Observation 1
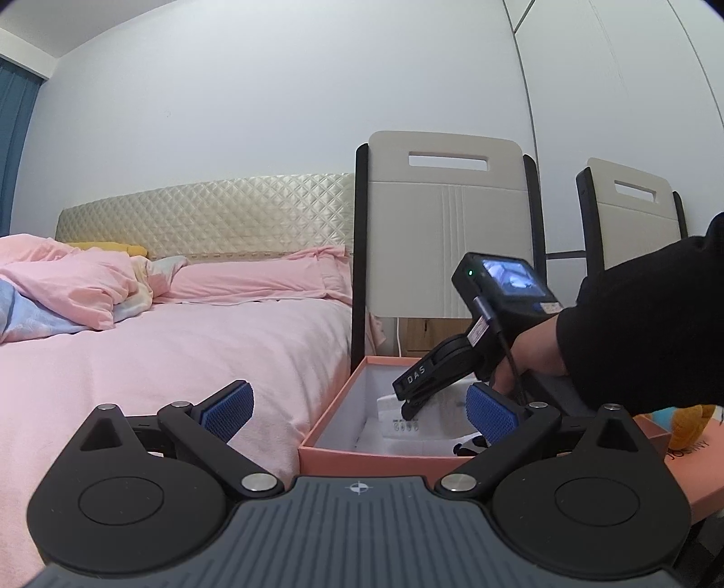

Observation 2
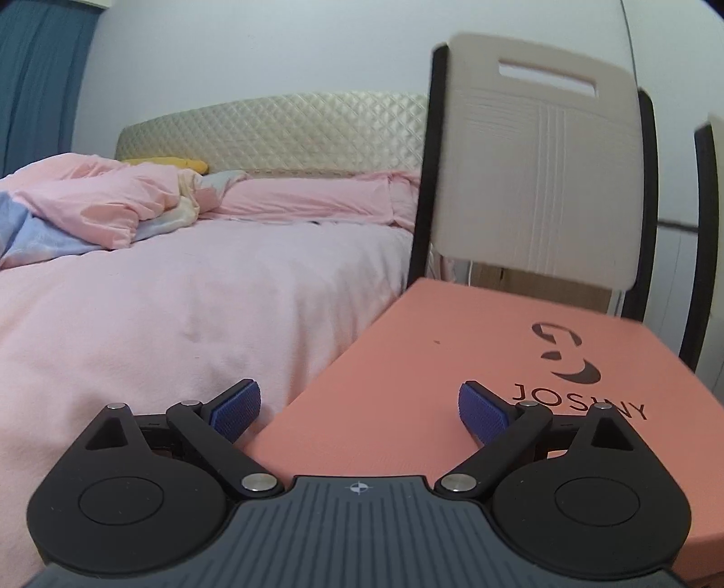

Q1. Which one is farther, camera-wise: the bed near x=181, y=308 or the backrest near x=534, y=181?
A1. The backrest

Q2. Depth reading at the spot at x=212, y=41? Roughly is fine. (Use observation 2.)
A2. 127 centimeters

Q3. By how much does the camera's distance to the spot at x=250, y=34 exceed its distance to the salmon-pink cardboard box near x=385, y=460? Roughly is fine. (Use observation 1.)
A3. 119 centimeters

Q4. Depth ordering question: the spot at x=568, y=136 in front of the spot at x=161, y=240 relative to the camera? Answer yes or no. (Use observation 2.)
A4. Yes

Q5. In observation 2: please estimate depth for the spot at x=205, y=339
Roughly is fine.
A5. 17 centimeters

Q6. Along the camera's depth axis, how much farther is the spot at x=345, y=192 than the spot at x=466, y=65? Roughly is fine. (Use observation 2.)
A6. 52 centimeters

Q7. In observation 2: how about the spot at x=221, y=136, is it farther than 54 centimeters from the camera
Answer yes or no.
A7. Yes

